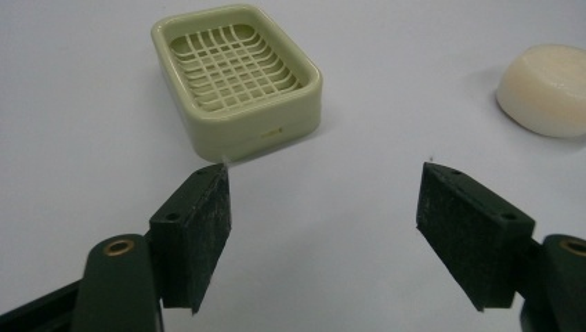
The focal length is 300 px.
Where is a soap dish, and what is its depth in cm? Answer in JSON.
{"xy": [235, 76], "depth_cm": 20.2}
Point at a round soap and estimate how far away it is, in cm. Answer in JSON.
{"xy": [549, 86], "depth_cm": 18.5}
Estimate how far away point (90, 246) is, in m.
0.144
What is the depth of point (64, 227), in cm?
14.9
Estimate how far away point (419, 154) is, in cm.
18.8
